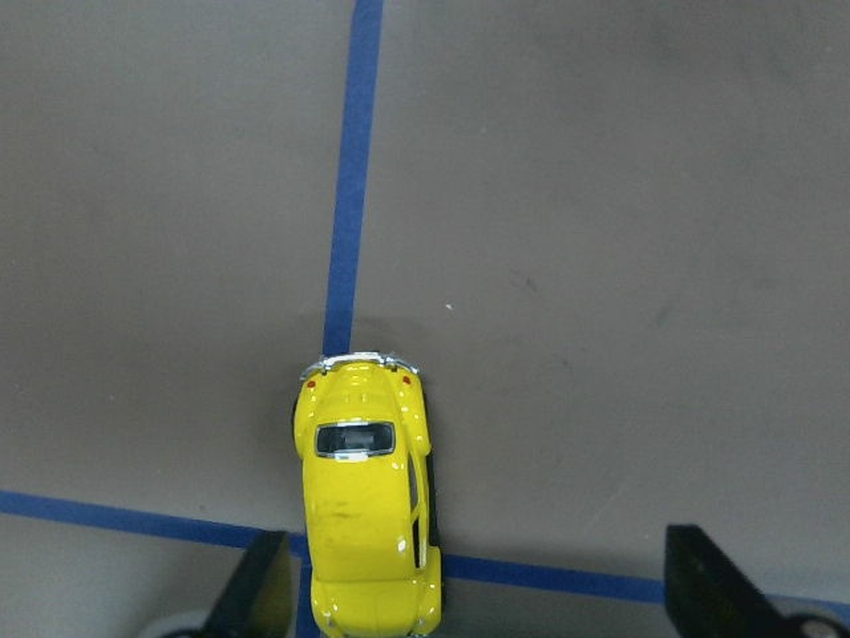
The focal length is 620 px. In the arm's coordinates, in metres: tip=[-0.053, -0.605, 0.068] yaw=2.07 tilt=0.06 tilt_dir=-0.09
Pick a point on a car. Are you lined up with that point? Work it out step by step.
Car: at (359, 415)
Going straight down, the gripper lands at: (465, 440)
Offset right in the image: about -0.035 m
Offset up in the image: about 0.019 m
Image right, in the arm's axes = (cos(yaw), sin(yaw)) = (cos(2.07), sin(2.07)) = (-0.479, 0.878)
Image up, in the arm's axes = (-sin(yaw), cos(yaw)) = (-0.878, -0.479)
Move = offset right * image right + offset up * image up = -0.035 * (-0.479, 0.878) + 0.019 * (-0.878, -0.479) = (0.000, -0.040) m
New position = tip + move = (-0.053, -0.605) + (0.000, -0.040) = (-0.053, -0.645) m
Length of the move = sqrt(0.000^2 + (-0.040)^2) = 0.040 m
Lined up (within 0.02 m)? 0.040 >= 0.02, so no
